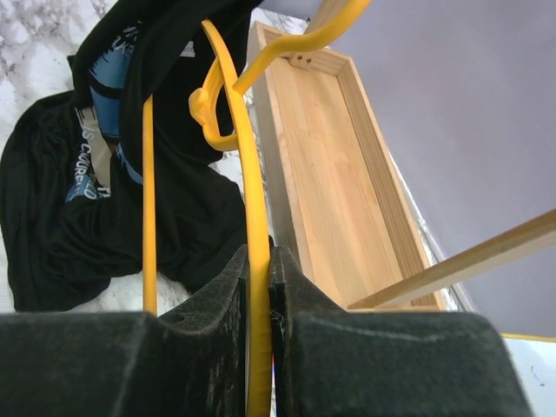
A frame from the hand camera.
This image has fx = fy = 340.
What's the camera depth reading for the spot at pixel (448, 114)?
0.628 meters, roughly.
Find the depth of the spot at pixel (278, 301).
Estimated at 0.096 meters.
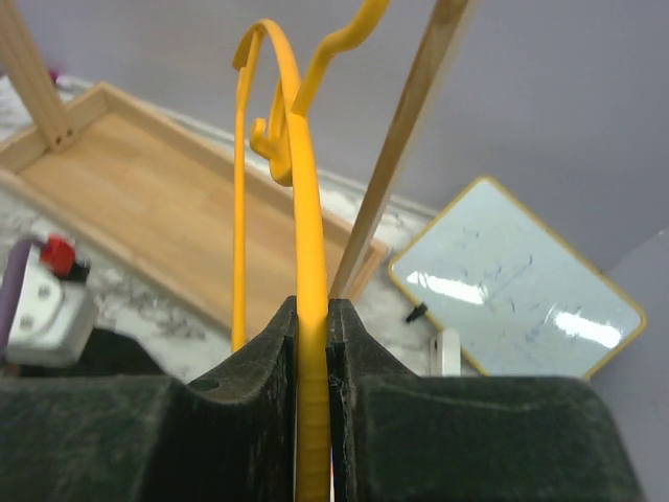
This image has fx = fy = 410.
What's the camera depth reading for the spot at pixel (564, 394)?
0.034 meters, roughly.
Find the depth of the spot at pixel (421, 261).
Estimated at 0.621 meters.
